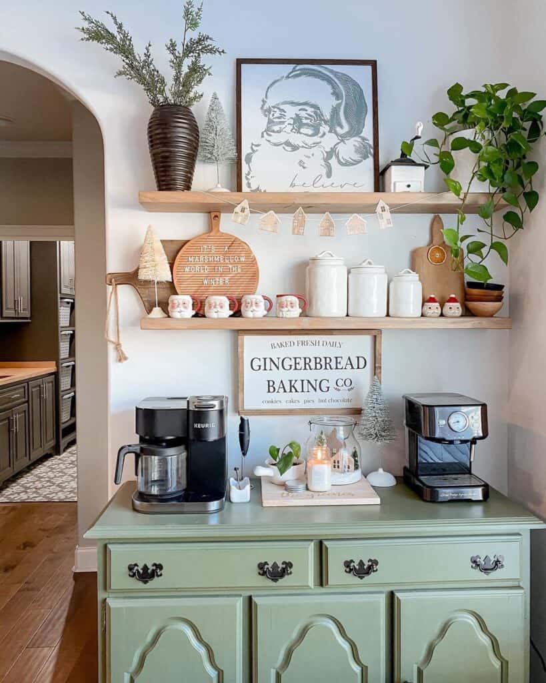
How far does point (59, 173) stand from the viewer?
13.6 feet

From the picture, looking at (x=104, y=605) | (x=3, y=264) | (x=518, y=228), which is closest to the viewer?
(x=104, y=605)

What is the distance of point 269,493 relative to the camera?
1775 mm

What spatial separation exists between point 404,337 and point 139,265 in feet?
3.55

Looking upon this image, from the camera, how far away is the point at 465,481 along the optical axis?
5.88ft

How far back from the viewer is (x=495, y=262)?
81.5 inches

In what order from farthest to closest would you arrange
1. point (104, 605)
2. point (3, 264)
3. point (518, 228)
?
1. point (3, 264)
2. point (518, 228)
3. point (104, 605)

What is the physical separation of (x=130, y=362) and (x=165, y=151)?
80 centimetres

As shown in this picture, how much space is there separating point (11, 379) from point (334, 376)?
12.4ft

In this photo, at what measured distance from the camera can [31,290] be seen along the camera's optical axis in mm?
5816

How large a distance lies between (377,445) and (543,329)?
0.75 m

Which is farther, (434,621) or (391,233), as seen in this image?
(391,233)

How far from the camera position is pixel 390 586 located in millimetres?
1572

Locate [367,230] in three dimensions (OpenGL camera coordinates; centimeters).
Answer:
(38, 44, -207)

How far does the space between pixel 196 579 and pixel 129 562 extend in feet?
0.68

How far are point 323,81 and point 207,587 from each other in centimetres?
184

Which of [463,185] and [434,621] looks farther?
[463,185]

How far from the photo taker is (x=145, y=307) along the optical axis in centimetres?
199

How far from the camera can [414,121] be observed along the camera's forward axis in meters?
2.06

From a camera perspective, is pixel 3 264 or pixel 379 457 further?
pixel 3 264

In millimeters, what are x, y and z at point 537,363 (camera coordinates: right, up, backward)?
(953, -78, -1869)

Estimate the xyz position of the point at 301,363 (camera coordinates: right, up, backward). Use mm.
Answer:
(113, -88, -2047)

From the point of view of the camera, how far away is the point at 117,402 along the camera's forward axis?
2.04m
